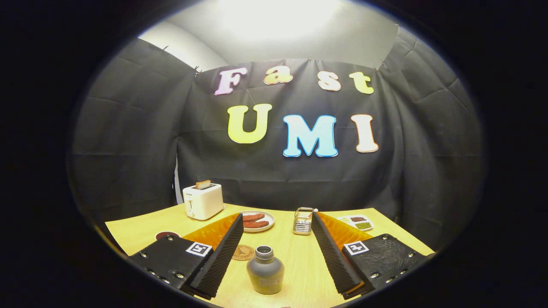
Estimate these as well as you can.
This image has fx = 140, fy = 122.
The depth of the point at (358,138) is 0.74 meters.
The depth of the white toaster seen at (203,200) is 0.54 meters.
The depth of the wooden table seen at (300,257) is 0.31 meters.
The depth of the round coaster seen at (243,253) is 0.31 meters.
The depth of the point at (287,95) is 0.86 meters.
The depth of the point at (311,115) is 0.81 meters.
